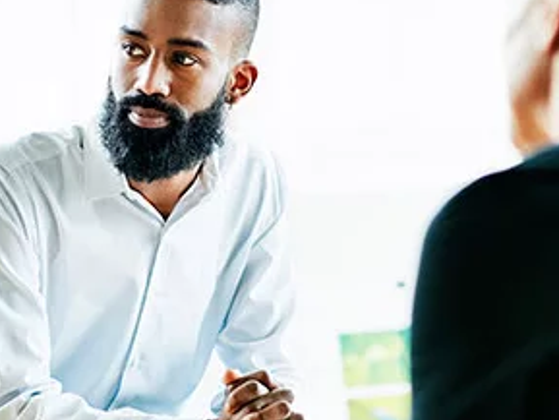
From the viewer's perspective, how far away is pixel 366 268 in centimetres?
429

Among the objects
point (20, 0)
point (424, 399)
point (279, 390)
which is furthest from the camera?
point (20, 0)

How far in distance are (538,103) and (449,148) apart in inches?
101

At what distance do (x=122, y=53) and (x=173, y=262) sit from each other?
0.35m

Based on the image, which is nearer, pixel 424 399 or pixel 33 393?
pixel 424 399

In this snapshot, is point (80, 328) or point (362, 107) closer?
point (80, 328)

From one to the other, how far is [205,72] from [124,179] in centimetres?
23

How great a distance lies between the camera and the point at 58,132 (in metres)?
2.93

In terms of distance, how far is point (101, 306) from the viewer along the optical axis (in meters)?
2.92

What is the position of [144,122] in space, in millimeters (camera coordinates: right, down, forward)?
(-219, -141, 2891)

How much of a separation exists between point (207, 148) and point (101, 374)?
417mm

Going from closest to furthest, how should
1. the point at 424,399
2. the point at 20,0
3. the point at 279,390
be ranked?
the point at 424,399 → the point at 279,390 → the point at 20,0

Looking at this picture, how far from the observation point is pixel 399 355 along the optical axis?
4267mm

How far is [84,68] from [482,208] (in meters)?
2.57

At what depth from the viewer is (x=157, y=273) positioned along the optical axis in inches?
115

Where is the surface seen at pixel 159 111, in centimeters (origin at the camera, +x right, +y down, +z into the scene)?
(-20, -16, 291)

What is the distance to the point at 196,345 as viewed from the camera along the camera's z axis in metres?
3.01

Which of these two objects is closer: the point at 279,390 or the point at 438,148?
the point at 279,390

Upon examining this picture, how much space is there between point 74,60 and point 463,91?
40.4 inches

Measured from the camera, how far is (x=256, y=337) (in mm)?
3049

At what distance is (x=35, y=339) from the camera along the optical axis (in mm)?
2706

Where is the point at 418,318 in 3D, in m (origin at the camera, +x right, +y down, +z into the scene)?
(0.14, 0.11, 1.79)

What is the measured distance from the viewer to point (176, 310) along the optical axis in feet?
9.72
